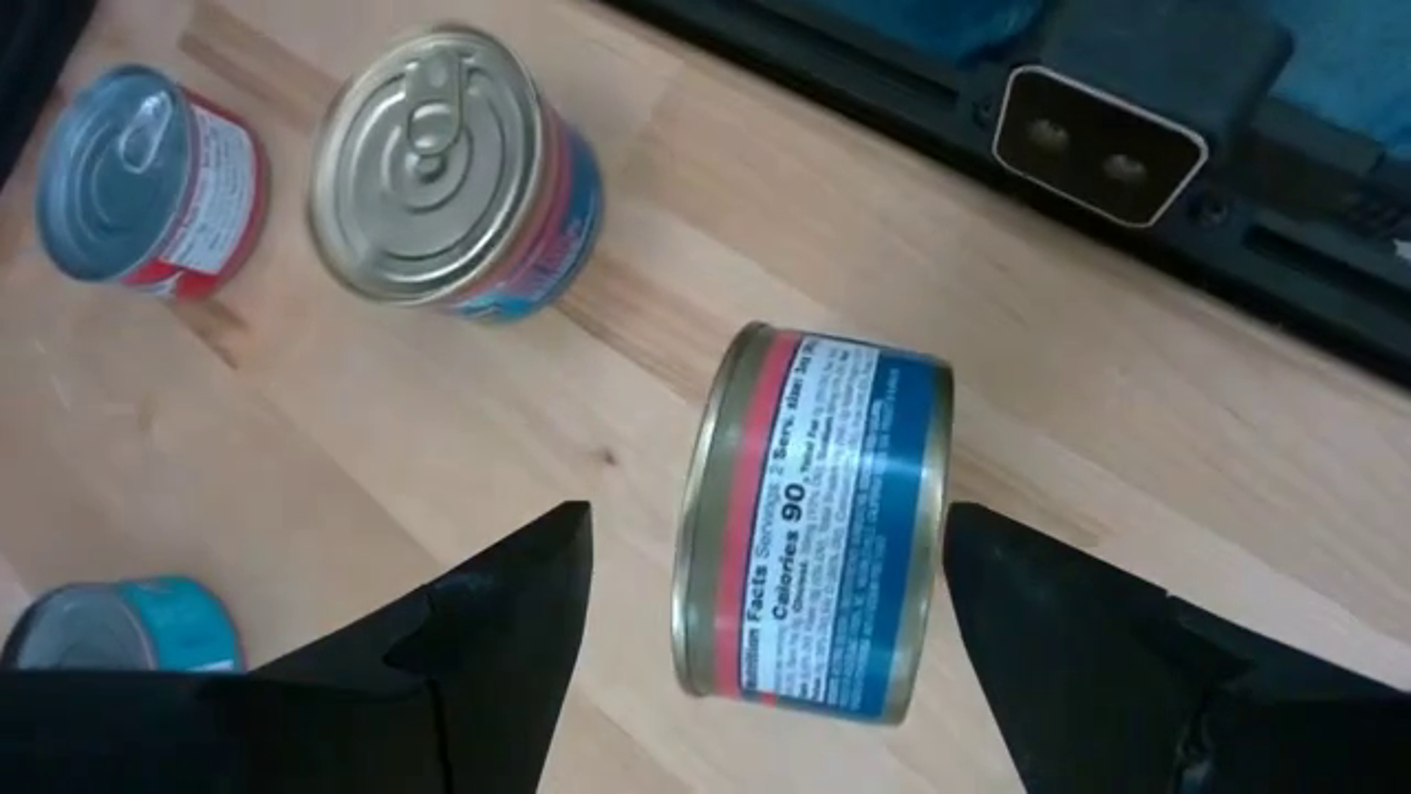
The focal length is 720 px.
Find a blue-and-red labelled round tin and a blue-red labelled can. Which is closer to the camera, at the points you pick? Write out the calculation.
Blue-and-red labelled round tin: at (816, 484), depth ≈ 12.2 cm
Blue-red labelled can: at (148, 625), depth ≈ 24.7 cm
Comparison: 12.2 < 24.7
Closer: blue-and-red labelled round tin
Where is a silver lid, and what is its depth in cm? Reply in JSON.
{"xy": [424, 188], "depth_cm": 20.6}
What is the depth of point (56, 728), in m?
0.035
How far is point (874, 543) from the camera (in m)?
0.119
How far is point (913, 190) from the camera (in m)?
0.203
